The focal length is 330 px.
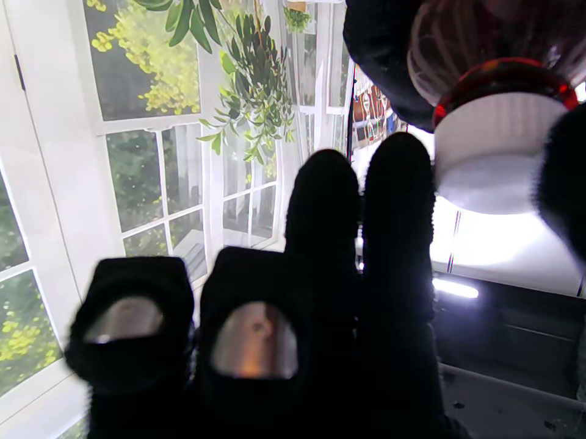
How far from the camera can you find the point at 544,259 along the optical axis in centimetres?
234.9

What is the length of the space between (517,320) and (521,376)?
360mm

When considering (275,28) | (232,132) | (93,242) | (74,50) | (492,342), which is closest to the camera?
(74,50)

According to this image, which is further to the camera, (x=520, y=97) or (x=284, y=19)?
(x=284, y=19)

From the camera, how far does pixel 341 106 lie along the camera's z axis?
1.25 metres

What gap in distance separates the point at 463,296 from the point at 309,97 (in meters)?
2.01

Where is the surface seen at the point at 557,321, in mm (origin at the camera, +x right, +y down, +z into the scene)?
(1763, 680, 2272)

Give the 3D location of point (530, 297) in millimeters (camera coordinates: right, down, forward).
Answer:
(1667, 553, 2399)

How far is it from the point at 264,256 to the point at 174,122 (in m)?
0.57

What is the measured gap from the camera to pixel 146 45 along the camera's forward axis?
490mm

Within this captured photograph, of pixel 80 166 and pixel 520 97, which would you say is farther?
pixel 80 166

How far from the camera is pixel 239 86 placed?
707 millimetres

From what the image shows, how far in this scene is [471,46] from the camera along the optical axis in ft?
0.36

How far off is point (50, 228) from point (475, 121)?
20.38 inches

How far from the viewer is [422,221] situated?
101 mm

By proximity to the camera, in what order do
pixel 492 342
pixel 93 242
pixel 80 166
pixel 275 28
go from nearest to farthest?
pixel 80 166 < pixel 93 242 < pixel 275 28 < pixel 492 342

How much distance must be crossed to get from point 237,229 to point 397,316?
751 mm

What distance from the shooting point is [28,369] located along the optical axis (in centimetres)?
46.9

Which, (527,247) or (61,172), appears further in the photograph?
(527,247)

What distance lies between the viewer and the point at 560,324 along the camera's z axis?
7.399ft

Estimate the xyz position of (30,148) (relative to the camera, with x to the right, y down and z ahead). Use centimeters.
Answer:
(-32.4, -8.8, 39.6)

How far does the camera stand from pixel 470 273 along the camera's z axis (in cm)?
258.5

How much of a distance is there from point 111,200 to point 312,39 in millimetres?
793
